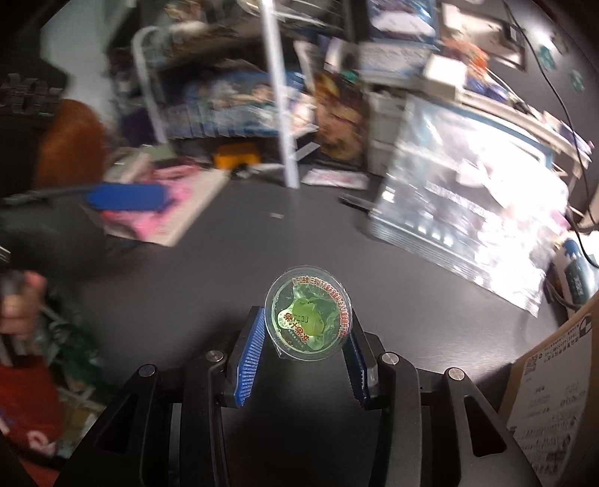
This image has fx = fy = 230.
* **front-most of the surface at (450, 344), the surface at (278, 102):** the surface at (450, 344)
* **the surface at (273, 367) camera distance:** 15.5 cm
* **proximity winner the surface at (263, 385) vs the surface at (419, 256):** the surface at (263, 385)
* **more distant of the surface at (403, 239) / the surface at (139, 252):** the surface at (139, 252)
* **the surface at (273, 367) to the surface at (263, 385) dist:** 1.6 cm
